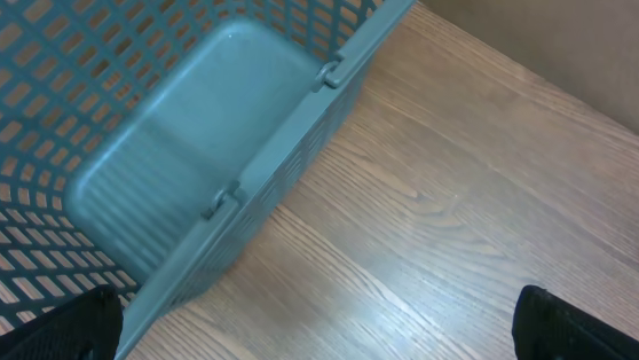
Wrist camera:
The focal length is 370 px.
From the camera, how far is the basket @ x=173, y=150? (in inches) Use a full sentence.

The range from the camera to the basket @ x=173, y=150 is 19 in.

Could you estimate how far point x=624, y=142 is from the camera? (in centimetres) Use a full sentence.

Seen from the camera, point x=624, y=142 lies at a depth of 52 cm.

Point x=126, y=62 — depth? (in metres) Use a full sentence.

In camera coordinates, point x=126, y=62 has a depth of 0.42 m.

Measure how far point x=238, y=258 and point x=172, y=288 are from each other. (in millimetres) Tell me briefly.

Straight-line distance, point x=238, y=258 to point x=172, y=288: 288 mm.

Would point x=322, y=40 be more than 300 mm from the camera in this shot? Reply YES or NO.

YES

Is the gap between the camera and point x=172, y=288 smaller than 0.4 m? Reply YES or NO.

YES

